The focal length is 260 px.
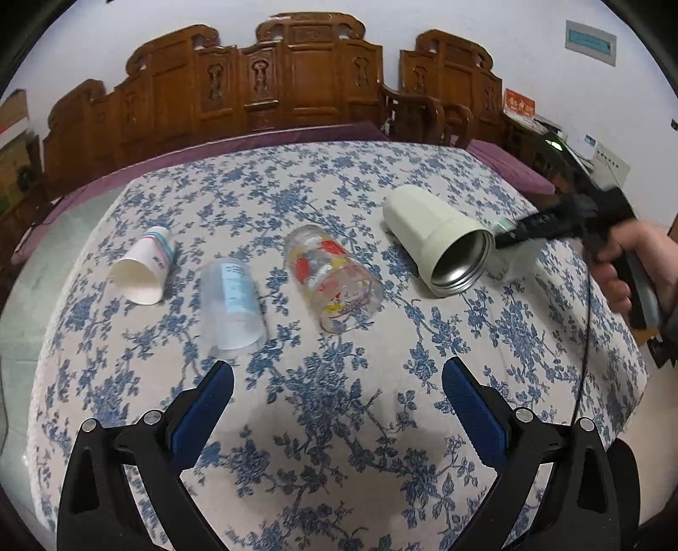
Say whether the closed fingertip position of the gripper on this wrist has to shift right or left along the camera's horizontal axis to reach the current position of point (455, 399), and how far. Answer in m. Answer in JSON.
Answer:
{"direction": "right", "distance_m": 0.052}

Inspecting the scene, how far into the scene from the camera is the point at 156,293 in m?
0.250

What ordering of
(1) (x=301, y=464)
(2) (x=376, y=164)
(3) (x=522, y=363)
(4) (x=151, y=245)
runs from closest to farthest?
(1) (x=301, y=464) → (3) (x=522, y=363) → (4) (x=151, y=245) → (2) (x=376, y=164)

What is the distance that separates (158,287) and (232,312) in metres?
0.134

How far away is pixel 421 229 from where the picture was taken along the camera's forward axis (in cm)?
25.6

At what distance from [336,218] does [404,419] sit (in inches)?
10.86

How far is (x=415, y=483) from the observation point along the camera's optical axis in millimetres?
156

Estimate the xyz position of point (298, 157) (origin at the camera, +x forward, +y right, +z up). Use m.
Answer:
(0.524, -0.091, 0.291)

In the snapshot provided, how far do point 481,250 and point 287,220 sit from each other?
26.0cm

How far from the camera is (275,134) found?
983 millimetres

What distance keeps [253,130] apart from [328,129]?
36.0cm

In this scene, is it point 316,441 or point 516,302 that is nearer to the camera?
point 316,441

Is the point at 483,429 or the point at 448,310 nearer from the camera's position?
the point at 483,429

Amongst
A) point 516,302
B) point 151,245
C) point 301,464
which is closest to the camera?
point 301,464

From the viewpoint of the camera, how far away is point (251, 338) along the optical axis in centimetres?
22.7

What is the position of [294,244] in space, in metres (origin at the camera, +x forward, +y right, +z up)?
(0.256, -0.044, 0.044)

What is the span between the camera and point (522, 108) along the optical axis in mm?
1065

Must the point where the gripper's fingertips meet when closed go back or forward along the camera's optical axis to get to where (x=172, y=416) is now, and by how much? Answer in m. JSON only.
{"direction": "back", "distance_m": 0.063}

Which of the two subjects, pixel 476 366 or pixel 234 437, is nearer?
pixel 234 437

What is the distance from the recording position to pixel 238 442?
0.173 m

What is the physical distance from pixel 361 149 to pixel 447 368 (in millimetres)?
593

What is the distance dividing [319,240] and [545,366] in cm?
29.0

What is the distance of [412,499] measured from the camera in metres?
0.147

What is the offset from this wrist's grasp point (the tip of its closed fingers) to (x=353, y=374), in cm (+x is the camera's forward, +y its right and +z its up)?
(8.9, 1.3, -4.1)

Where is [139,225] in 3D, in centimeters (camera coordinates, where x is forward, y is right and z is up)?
(35.9, -36.0, 11.3)

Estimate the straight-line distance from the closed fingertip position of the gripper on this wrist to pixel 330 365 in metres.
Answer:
0.100

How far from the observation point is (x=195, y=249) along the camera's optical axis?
318 mm
